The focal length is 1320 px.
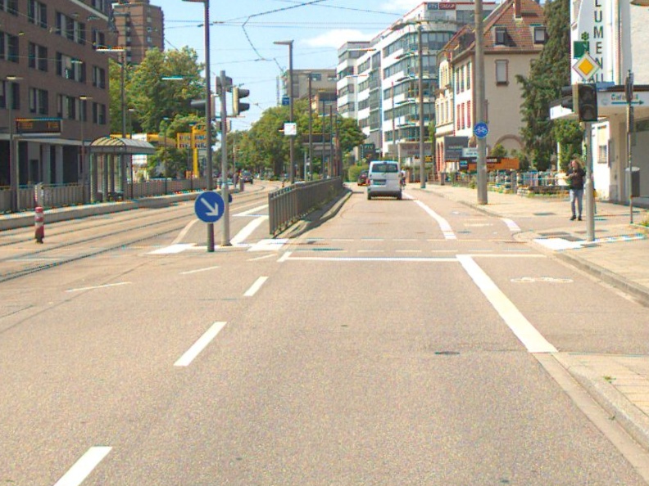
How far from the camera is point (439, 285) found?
1854 centimetres

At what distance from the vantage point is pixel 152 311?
15.1 meters

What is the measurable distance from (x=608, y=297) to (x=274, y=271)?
6.24 m

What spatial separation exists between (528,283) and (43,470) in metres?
12.9

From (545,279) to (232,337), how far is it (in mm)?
8374

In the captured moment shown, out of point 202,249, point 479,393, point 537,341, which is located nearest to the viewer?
point 479,393

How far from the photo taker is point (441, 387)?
31.8ft

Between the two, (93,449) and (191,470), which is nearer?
(191,470)

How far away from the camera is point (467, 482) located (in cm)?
666

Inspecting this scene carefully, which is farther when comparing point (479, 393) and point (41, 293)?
point (41, 293)

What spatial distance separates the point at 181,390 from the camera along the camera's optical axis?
31.1 feet

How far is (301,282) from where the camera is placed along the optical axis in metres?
18.9

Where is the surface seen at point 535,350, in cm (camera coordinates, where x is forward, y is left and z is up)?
(1162, -186, -90)

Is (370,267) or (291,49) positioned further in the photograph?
(291,49)

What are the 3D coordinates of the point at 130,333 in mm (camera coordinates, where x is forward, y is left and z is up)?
(13109, 1890, -835)

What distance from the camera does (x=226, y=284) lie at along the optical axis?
19.1 metres

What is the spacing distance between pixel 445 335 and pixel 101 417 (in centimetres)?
529

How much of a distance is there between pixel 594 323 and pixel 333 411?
236 inches

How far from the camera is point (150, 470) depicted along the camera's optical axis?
22.6ft

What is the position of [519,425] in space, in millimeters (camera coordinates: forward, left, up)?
(8157, -1205, -1066)

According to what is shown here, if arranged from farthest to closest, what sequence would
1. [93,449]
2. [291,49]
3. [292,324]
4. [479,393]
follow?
1. [291,49]
2. [292,324]
3. [479,393]
4. [93,449]

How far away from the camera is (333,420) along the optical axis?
829 centimetres

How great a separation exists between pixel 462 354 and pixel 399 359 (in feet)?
2.32
